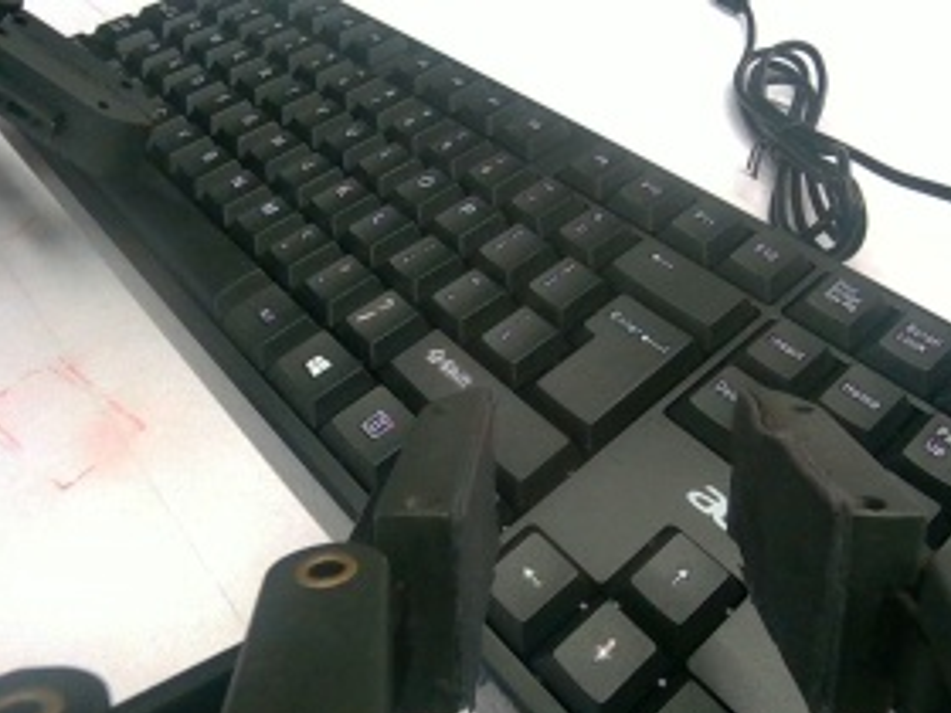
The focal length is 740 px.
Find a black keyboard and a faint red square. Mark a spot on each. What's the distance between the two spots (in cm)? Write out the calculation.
Black keyboard: at (402, 246), depth ≈ 19.5 cm
Faint red square: at (52, 419), depth ≈ 18.8 cm
Difference across the image ≈ 9.9 cm
Depth difference = 19.5 - 18.8 = 0.7 cm
Total distance = √(difference across the image² + depth difference²) = √(9.9² + 0.7²) = 9.9 cm
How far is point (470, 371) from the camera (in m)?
0.16
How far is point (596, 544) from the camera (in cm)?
14.0
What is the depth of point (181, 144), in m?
0.23
